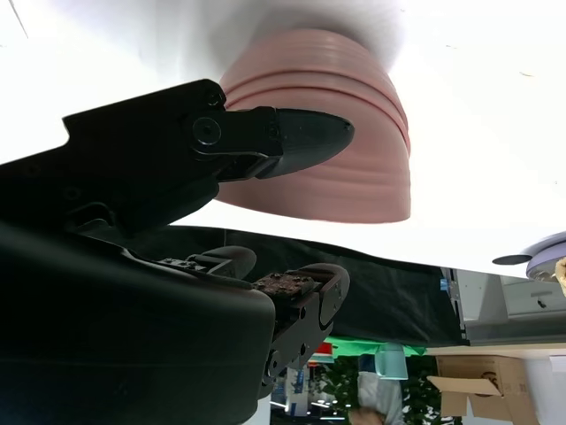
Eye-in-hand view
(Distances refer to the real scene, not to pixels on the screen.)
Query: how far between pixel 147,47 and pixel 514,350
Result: 76.1 inches
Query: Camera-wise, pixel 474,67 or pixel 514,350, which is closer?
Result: pixel 474,67
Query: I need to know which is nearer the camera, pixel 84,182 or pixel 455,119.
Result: pixel 84,182
